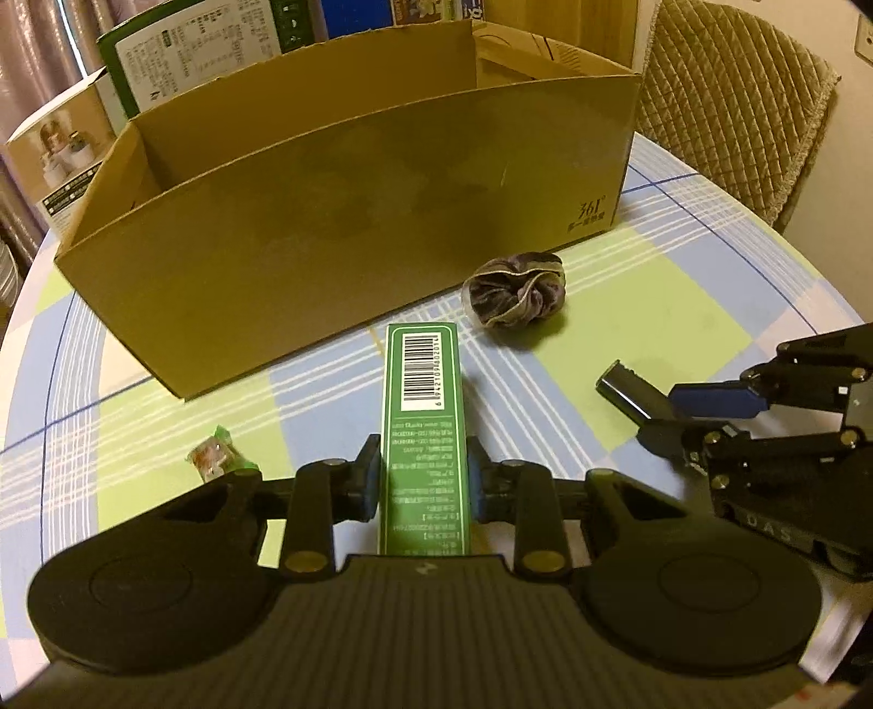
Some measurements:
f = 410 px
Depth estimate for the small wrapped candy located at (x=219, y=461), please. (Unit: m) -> Approx. 0.189 m
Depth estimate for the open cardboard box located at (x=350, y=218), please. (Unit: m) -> Approx. 0.185 m
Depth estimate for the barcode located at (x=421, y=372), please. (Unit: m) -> Approx. 0.154 m
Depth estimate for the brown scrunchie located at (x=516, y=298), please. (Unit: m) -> Approx. 0.212 m
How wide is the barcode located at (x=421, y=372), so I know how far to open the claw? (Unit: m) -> Approx. 0.016 m
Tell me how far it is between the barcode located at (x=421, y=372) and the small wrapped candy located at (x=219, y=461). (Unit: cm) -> Approx. 12.4 cm
